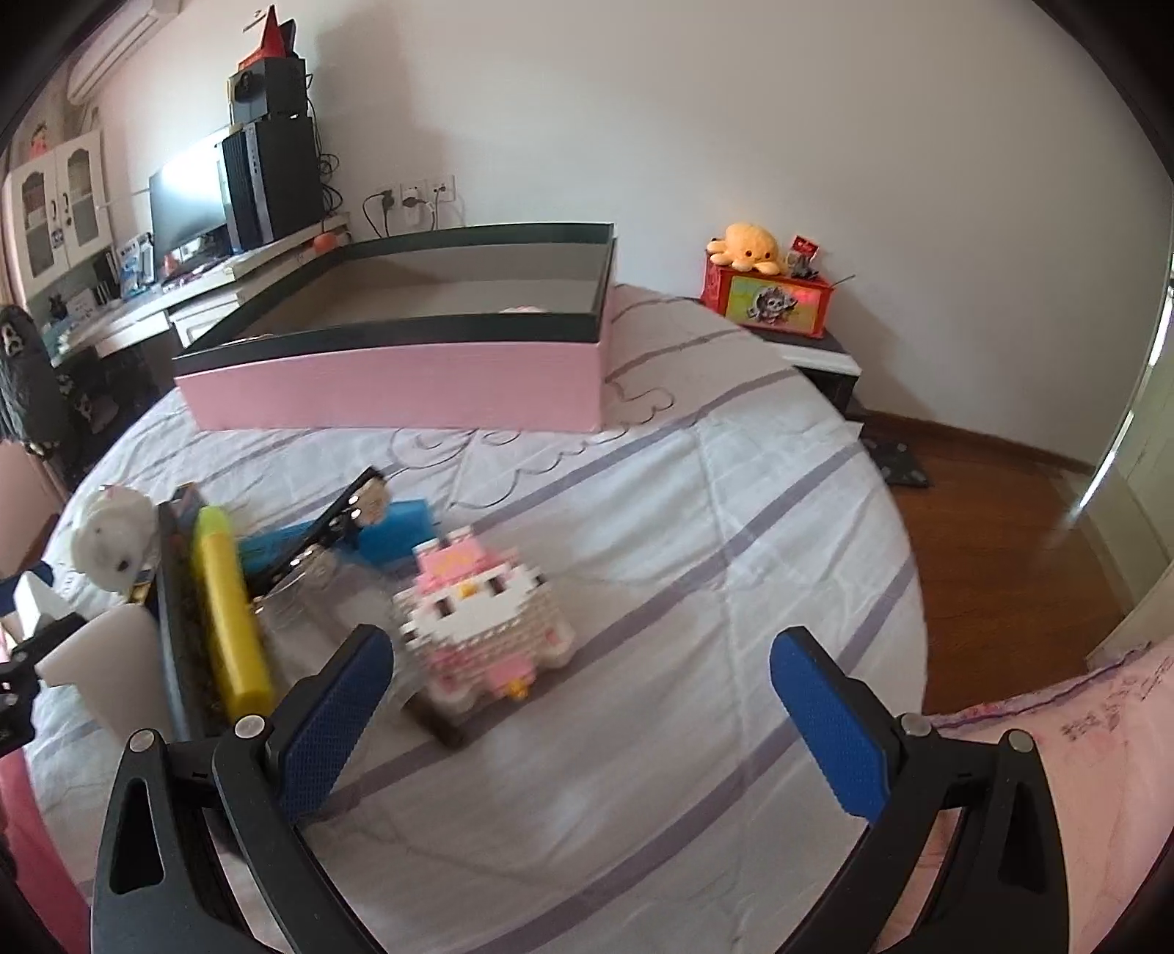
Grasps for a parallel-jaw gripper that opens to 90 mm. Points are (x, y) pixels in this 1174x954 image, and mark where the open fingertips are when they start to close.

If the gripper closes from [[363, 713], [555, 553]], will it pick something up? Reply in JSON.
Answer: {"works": true}

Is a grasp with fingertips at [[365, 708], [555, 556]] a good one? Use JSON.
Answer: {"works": true}

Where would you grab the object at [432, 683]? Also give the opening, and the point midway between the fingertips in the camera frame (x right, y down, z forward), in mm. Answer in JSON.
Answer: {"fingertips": [[375, 664], [577, 580]], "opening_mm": 70, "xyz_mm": [-31, 37, 132]}

